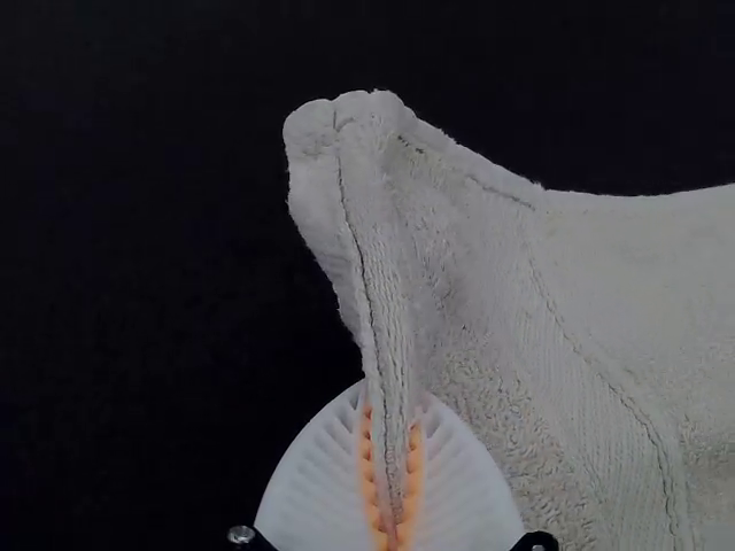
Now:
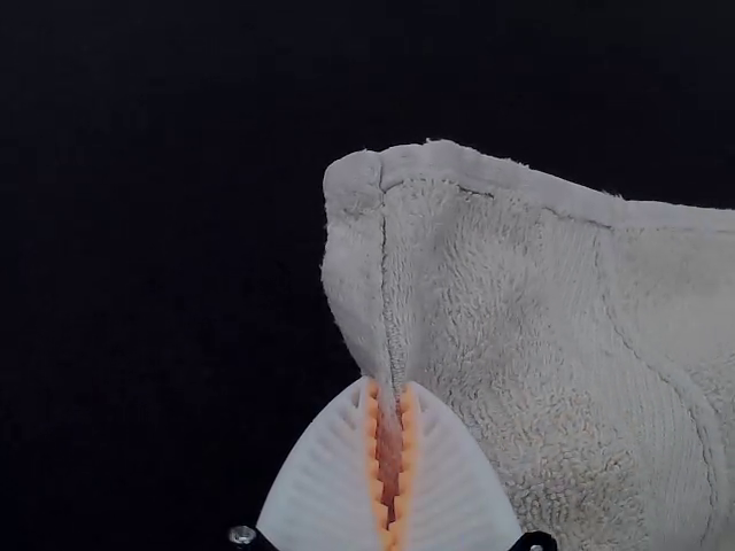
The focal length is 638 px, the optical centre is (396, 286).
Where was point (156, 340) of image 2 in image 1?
[113, 308]
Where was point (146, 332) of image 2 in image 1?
[104, 300]
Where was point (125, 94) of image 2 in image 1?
[105, 54]
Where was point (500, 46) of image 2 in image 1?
out of view
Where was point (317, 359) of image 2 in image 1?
[277, 328]
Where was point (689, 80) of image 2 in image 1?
[713, 26]
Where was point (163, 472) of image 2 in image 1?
[112, 449]
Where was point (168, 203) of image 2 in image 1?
[136, 163]
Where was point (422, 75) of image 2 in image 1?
[416, 18]
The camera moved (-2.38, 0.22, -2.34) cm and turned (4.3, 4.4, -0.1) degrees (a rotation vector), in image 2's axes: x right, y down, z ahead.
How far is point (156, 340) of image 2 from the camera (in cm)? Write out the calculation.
In image 1: (113, 308)
Lens distortion: too large to triangulate
Depth ~ 20.0 cm
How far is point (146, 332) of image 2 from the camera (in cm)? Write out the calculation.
In image 1: (104, 300)
Lens distortion: too large to triangulate
Depth ~ 20.1 cm
